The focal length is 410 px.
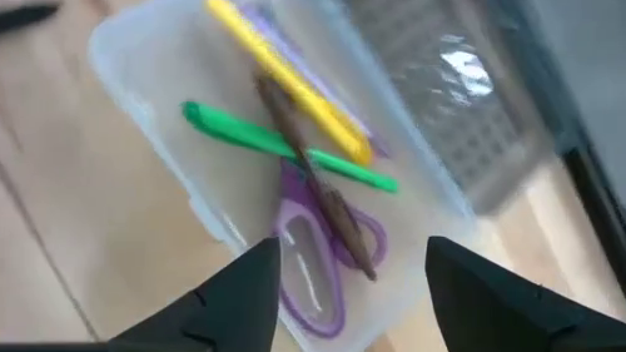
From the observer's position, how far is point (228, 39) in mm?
266

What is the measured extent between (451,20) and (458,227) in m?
0.164

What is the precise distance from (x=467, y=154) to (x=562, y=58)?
142 mm

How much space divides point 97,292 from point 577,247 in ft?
1.204

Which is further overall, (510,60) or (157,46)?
(510,60)

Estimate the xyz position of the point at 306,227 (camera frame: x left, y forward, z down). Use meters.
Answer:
(0.004, 0.256, 0.032)

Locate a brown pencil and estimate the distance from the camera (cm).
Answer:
(313,181), 24.9 cm

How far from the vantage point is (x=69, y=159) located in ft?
0.740

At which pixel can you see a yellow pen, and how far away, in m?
(291, 80), 0.262 m

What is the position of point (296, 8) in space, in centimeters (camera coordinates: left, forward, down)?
(1.1, 28.2, -11.4)

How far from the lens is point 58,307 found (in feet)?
0.699

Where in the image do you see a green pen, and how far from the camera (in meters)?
(253, 135), 0.244 meters

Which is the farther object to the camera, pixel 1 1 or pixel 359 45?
pixel 359 45

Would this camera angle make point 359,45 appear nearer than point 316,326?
No

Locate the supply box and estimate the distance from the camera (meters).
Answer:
(140, 80), 0.244 meters

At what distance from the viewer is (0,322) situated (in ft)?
0.670

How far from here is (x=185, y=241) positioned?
0.784 ft

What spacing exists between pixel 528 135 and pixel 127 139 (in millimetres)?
303

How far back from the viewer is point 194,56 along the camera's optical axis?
0.257 m

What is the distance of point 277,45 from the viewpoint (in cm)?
27.2

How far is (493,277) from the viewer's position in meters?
0.078
